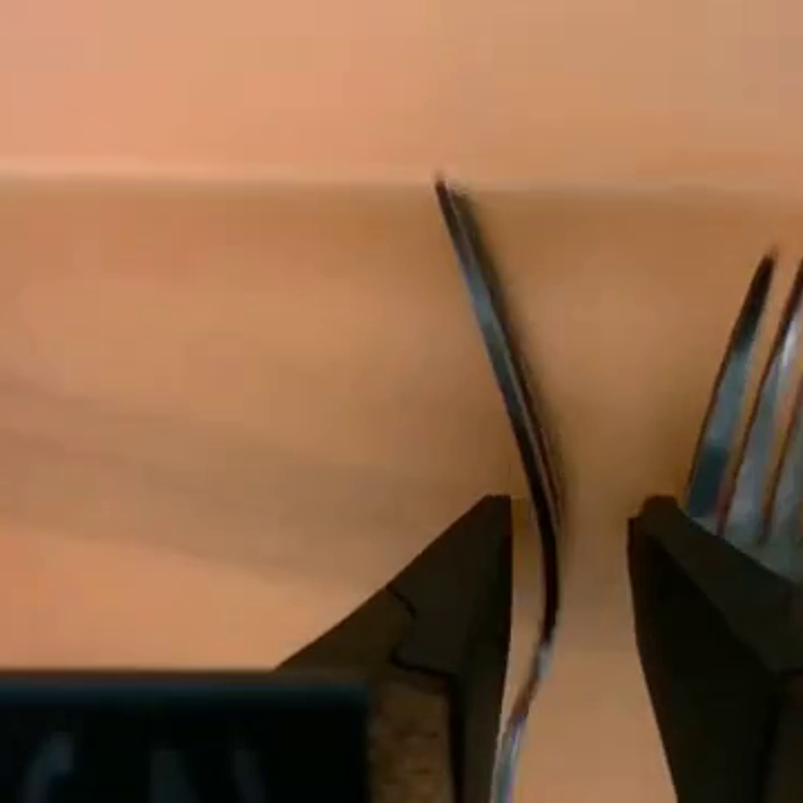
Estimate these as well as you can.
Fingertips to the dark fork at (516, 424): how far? 18 millimeters
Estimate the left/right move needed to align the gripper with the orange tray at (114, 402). left by 68 millimeters
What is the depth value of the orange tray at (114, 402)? 106 millimeters
